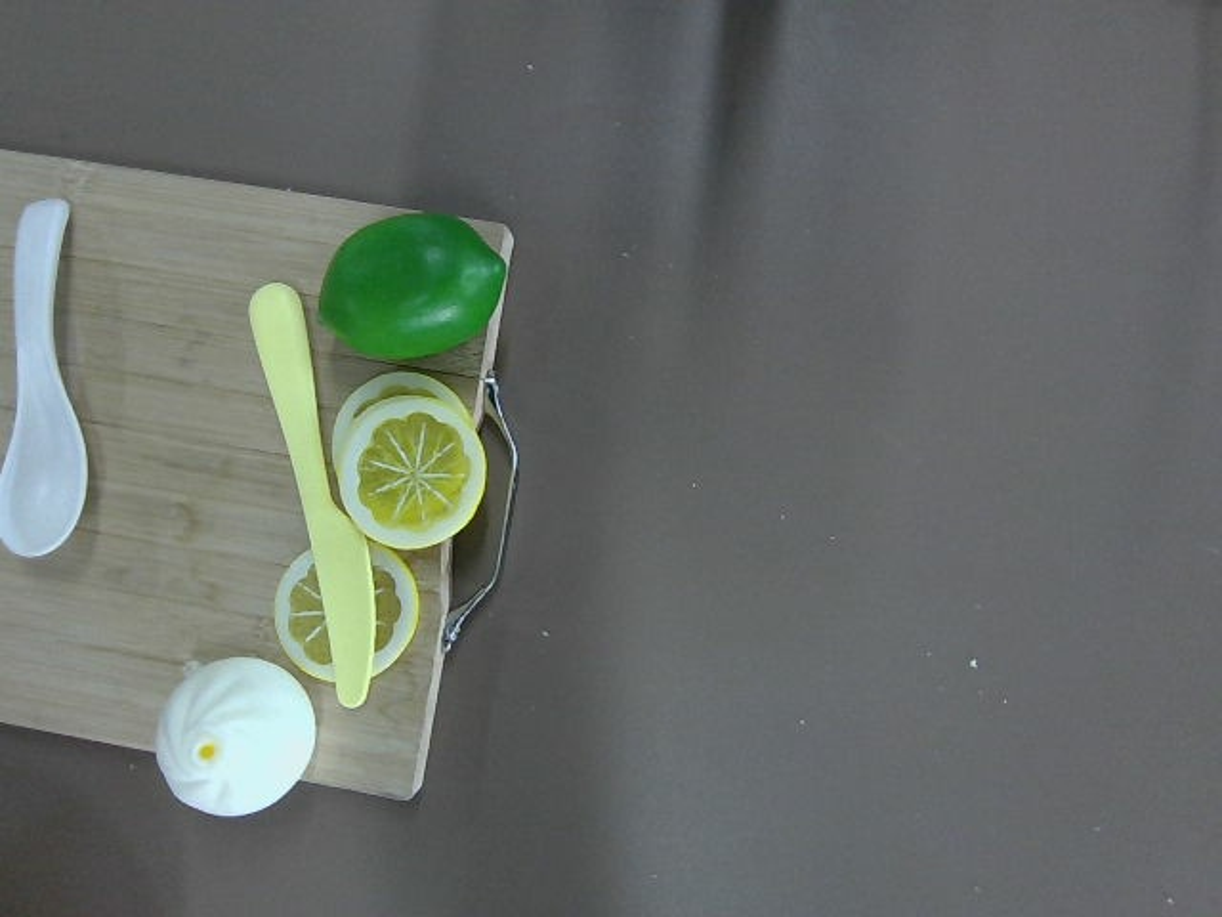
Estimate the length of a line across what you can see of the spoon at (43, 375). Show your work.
True span ≈ 14.7 cm
Edge pixels: (43, 201), (43, 554)
Apparent span = 554 − 201 = 353 px
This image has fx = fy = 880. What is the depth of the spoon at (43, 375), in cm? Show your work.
Distance from the camera = focal length × true span ÷ apparent span = 880 × 14.7 ÷ 353 = 36.6 cm
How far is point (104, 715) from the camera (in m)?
0.36
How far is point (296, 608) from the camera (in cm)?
35.7
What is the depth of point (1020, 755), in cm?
36.3
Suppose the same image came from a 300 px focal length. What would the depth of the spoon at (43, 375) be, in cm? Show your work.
Distance from the camera = focal length × true span ÷ apparent span = 300 × 14.7 ÷ 353 = 12.5 cm
